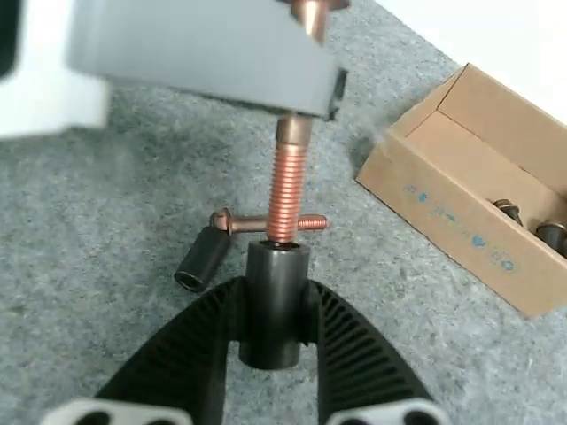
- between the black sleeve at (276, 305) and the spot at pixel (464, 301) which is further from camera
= spot at pixel (464, 301)
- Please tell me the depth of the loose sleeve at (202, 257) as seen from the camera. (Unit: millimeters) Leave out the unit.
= 212
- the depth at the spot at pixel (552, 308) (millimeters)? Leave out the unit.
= 246
